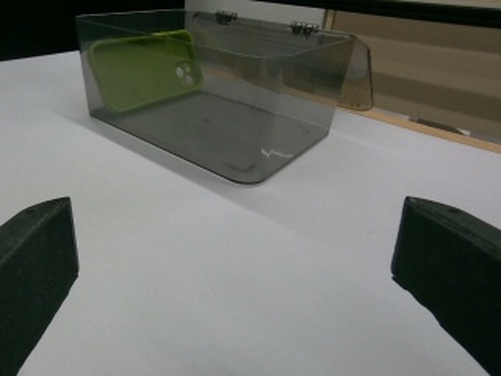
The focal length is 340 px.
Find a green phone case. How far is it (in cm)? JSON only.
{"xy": [146, 69], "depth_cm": 28.3}
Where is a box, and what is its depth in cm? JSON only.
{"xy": [218, 83], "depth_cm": 24.1}
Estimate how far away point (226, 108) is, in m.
0.247
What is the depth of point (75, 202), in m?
0.243
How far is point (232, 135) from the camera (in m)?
0.254
